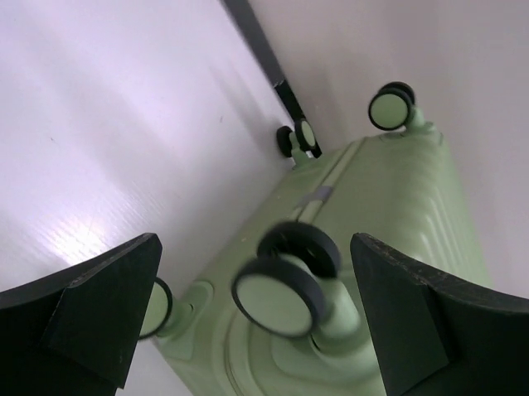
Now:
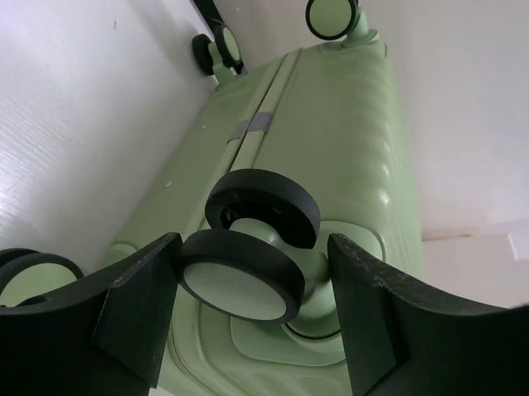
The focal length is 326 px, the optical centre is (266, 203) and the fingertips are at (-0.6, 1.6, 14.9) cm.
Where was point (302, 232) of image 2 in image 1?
[325, 268]
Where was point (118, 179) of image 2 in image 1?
[207, 231]
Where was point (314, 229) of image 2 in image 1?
[335, 266]
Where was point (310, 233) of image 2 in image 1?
[331, 269]
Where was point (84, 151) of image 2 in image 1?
[186, 206]
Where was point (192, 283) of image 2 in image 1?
[242, 298]
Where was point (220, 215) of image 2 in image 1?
[268, 250]
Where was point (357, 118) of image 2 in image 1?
[404, 194]
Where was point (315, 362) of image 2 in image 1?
[336, 376]
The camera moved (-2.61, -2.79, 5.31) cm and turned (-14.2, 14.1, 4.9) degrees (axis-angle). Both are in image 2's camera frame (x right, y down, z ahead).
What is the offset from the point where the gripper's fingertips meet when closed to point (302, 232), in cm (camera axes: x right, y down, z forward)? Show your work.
Match in image 1: (325, 268)
Lens distortion: small
With the camera's turn undone = (325, 268) rotated by (14.2, -14.1, -4.9) degrees = (245, 184)
Disparity in x = 245 - 302 = -57 px
Pixels from centre = 245 - 266 = -21 px
Depth = (focal length * move right - pixels from centre * move ahead) / disparity = (326 * (-2.61) - (-21) * 5.31) / (-57) = (-850.86 - (-111.51)) / (-57) = -739.35 / (-57) = 13.0 cm
Right of the camera = (x - centre x) * depth / focal length = (302 - 266) * 13.0 / 326 = 1.4 cm
Down from the camera = (y - centre y) * depth / focal length = (232 - 203) * 13.0 / 326 = 1.2 cm
From the fingertips = (right, down, depth) - fingertips = (1.4, 1.2, 13.0) - (-0.6, 1.6, 14.9) = (2.0, -0.4, -1.9) cm
Would closing now pinch that exact spot? maybe
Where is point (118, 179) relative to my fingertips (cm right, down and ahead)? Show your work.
Match in image 1: (207, 231)
Lens distortion: small
With the camera's turn undone = (207, 231) rotated by (14.2, -14.1, -4.9) degrees = (117, 157)
Disparity in y = 157 - 179 = -22 px
Pixels from centre = 157 - 203 = -46 px
Depth = (focal length * move down - pixels from centre * move ahead) / disparity = (326 * (-2.79) - (-46) * 5.31) / (-22) = (-909.54 - (-244.26)) / (-22) = -665.28 / (-22) = 30.2 cm
Right of the camera: about -13.9 cm
Down from the camera: about -2.3 cm
From the fingertips = (right, down, depth) - fingertips = (-13.9, -2.3, 30.2) - (-0.6, 1.6, 14.9) = (-13.3, -3.9, 15.3) cm
Would closing now pinch that exact spot? no
